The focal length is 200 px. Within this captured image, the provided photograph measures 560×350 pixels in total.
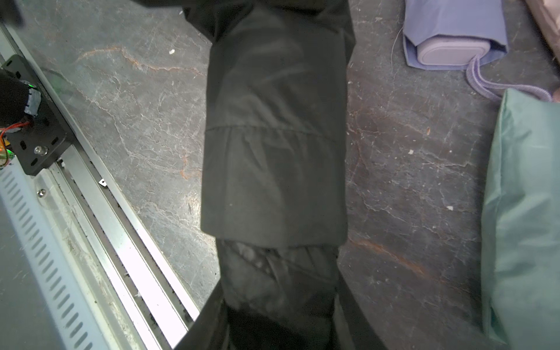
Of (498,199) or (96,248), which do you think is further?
(96,248)

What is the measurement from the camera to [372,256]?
0.557 ft

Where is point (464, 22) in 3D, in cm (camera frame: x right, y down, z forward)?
(15.8, -11.5, 16.3)

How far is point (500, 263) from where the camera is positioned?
5.27 inches

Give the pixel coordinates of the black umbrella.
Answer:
[279,272]

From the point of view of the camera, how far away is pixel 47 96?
0.909 feet

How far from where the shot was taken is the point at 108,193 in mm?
233

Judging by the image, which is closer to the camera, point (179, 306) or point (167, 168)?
point (179, 306)

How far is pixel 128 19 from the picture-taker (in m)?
0.289

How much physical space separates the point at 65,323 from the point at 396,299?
32.2 centimetres

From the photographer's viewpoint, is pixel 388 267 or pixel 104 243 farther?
pixel 104 243

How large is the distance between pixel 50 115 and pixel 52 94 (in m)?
0.045

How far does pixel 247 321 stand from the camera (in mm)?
63

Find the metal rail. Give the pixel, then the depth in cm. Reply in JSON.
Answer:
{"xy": [91, 227], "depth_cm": 22.5}

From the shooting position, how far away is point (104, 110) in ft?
0.848

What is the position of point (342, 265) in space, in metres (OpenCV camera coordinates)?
(0.059, 0.079, 0.172)

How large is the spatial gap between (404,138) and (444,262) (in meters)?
0.104

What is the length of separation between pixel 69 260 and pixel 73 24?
33.6 centimetres

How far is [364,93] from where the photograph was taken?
20.3cm
